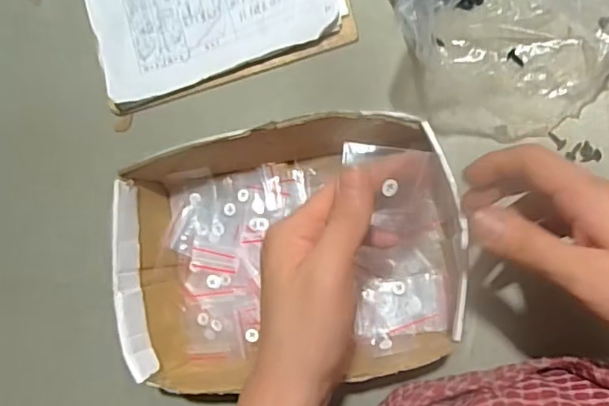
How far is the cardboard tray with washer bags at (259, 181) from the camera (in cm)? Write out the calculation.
Edge pixels: (111, 254), (468, 254)
Physical span ≈ 26.7 cm
Apparent span = 468 − 111 = 357 px
Focal length ≈ 580 px
Distance from the camera = focal length × physical span / apparent span = 580 × 26.7 / 357 = 43.4 cm
